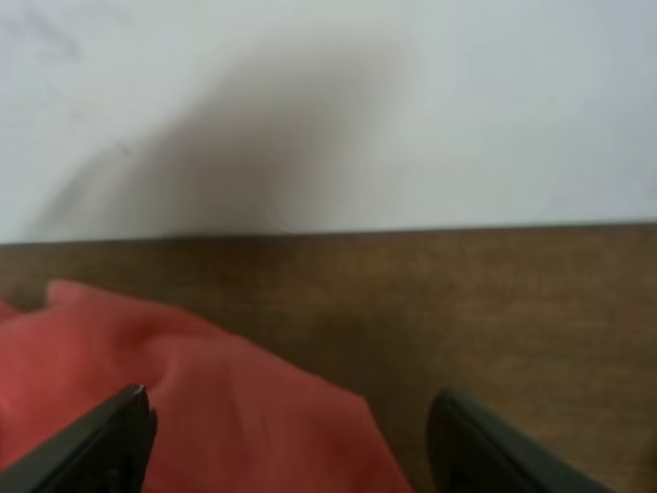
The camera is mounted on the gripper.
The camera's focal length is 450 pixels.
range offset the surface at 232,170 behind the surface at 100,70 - 1.3in
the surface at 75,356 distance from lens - 5.9in
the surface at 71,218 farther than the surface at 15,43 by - 2.9in
